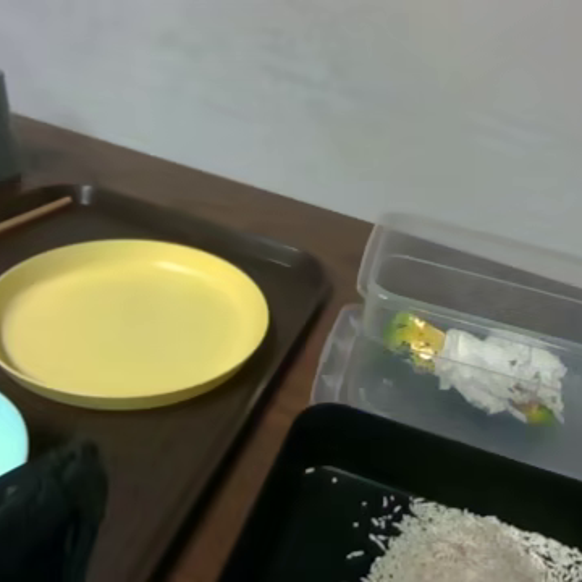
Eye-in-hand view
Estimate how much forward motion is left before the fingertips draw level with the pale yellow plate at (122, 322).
Measured along the approach axis, the fingertips are short of the pale yellow plate by 256 millimetres.

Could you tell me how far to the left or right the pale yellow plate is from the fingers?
Lining my fingers up with the pale yellow plate takes a sideways move of 166 millimetres to the left.

